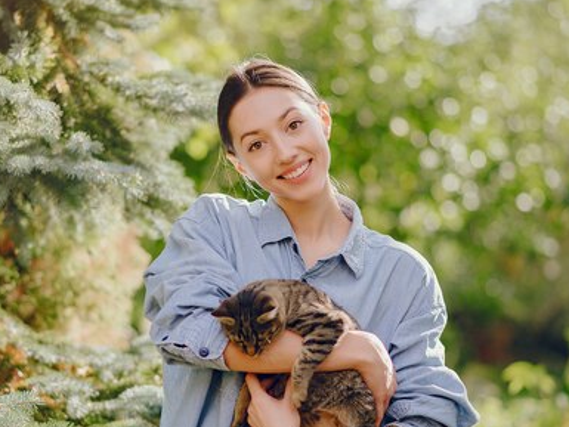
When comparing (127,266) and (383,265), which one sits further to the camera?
(127,266)

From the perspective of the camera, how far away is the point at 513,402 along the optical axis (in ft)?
27.2

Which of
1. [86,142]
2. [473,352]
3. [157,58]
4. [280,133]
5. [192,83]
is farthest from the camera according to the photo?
[473,352]

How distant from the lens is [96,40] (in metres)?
3.13

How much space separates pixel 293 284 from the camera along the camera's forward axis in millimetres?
2198

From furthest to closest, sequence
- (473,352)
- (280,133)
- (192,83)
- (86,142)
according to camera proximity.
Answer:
(473,352) > (192,83) > (86,142) > (280,133)

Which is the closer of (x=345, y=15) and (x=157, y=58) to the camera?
(x=157, y=58)

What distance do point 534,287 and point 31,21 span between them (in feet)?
31.5

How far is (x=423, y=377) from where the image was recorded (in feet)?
6.98

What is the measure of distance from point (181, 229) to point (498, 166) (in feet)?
16.1

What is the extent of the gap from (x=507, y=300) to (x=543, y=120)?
416cm

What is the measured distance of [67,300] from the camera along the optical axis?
342cm

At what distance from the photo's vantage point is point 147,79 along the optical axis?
324 cm

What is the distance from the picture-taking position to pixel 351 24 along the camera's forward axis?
255 inches

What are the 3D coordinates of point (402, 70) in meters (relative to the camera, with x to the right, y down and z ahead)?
(0.80, -0.97, 6.41)

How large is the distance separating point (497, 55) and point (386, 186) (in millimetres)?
1594

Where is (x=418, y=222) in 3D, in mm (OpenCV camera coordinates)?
(956, 64, 6714)

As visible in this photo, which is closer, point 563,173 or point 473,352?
point 563,173

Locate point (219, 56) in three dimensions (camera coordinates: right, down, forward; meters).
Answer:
(-0.40, -0.96, 5.78)

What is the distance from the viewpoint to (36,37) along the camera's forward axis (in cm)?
297

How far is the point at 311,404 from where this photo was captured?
213cm

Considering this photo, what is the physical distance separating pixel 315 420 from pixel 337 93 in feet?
14.6

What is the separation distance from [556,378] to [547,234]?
277cm
